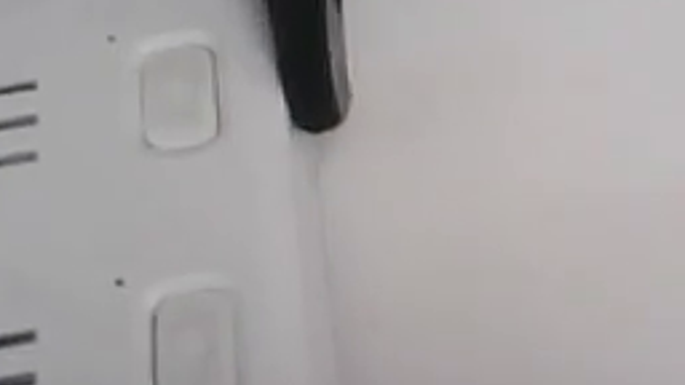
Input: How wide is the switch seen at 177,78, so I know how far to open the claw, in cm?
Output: Close to 1.1 cm.
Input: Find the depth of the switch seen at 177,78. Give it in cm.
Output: 19.9 cm or so.
